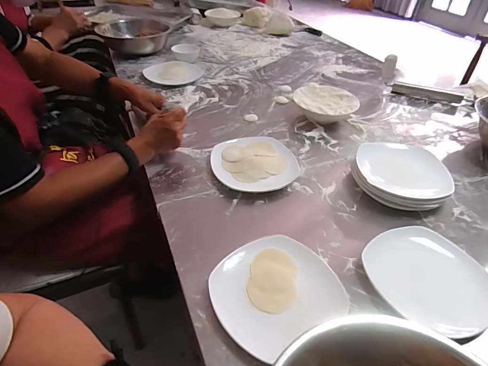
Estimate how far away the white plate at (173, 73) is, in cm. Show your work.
Edges: (142, 73), (203, 73)
Actual size ≈ 21.0 cm
Size in the image = 203 - 142 = 61 px
Focal length ≈ 320 px
Depth = focal length * actual size / size in the image = 320 * 21.0 / 61 = 110.2 cm
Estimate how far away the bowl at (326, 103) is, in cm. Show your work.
Edges: (292, 95), (359, 107)
Actual size ≈ 19.0 cm
Size in the image = sqrt((359 - 292)^2 + (107 - 95)^2) = 68 px
Depth = focal length * actual size / size in the image = 320 * 19.0 / 68 = 89.4 cm
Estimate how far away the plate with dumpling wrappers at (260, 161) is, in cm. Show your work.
Edges: (211, 169), (298, 161)
Actual size ≈ 19.1 cm
Size in the image = sqrt((298 - 211)^2 + (169 - 161)^2) = 87 px
Depth = focal length * actual size / size in the image = 320 * 19.1 / 87 = 70.3 cm
